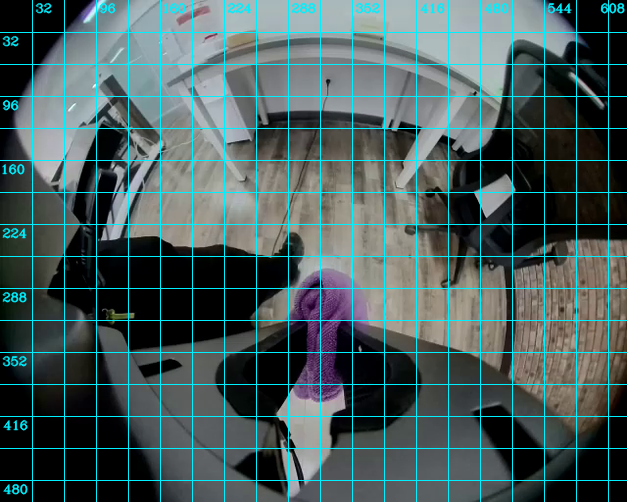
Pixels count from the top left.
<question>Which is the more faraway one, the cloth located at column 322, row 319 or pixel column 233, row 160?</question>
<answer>pixel column 233, row 160</answer>
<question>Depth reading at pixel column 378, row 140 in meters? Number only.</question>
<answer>0.926</answer>
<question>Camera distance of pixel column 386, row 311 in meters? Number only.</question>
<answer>0.637</answer>
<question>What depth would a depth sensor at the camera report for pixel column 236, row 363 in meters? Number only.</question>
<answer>0.050</answer>
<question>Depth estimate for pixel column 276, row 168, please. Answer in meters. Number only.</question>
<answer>0.890</answer>
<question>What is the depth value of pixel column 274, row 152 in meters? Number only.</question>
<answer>0.932</answer>
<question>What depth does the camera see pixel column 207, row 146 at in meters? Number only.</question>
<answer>1.030</answer>
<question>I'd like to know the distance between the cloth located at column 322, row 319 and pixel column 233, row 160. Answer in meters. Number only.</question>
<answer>0.981</answer>
